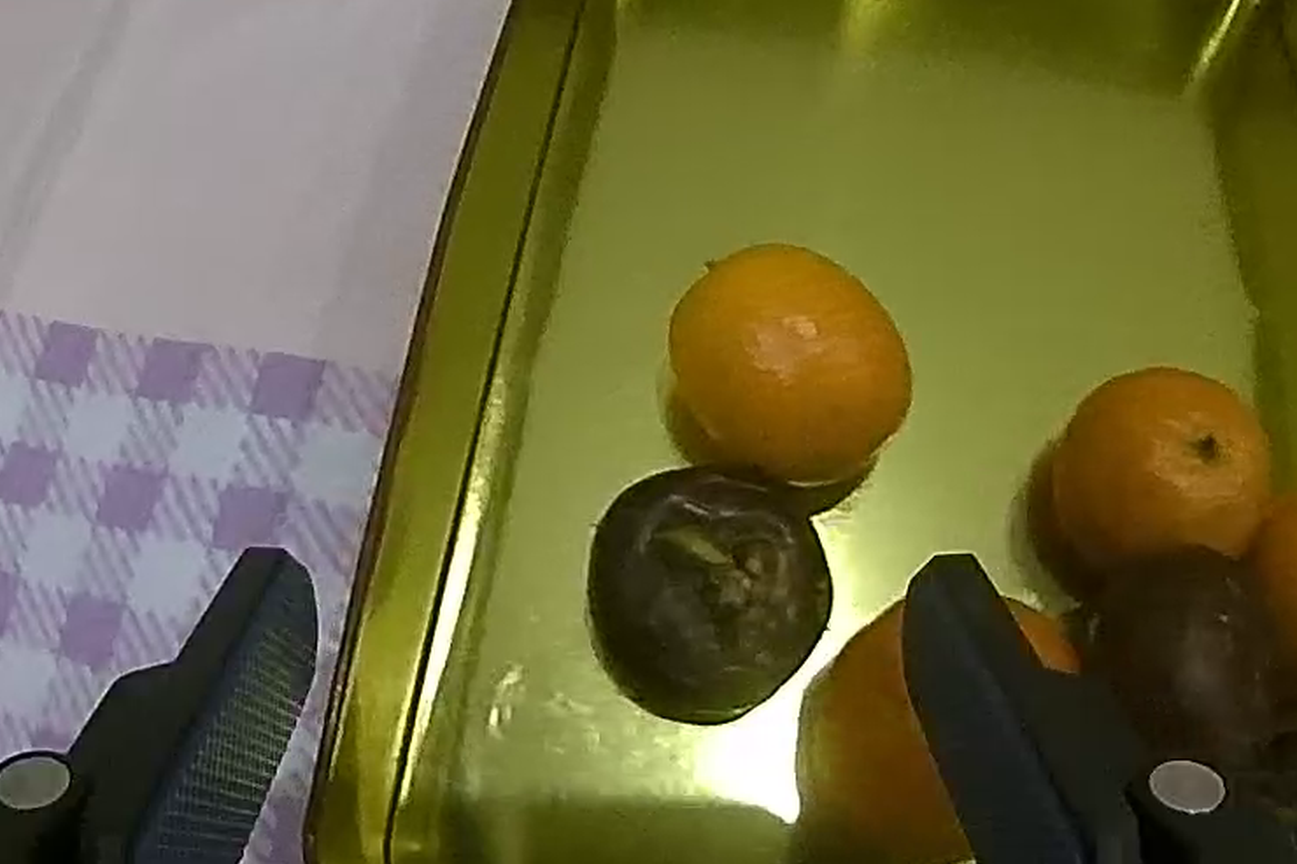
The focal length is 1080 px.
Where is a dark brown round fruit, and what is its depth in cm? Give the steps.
Location: (710, 587)
Edge pixels: (589, 595), (831, 595)
Size in pixels = 831 − 589 = 242 px
Real size ≈ 3.7 cm
Depth = focal length × real size / size in pixels = 1080 × 3.7 / 242 = 16.5 cm
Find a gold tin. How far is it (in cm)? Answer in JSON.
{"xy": [1082, 65], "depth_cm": 22.6}
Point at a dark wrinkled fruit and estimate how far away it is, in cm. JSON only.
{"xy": [1178, 635], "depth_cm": 12.4}
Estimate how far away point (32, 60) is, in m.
0.24
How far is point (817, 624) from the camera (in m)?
0.15
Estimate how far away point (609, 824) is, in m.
0.16
